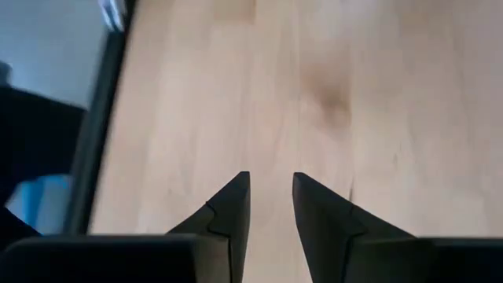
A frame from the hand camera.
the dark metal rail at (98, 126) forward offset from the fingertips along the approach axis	6.0 in
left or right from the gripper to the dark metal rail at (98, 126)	left
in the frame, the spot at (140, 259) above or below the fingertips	below
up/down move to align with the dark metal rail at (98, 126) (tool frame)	0.9 in down
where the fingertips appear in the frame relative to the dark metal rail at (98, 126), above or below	below
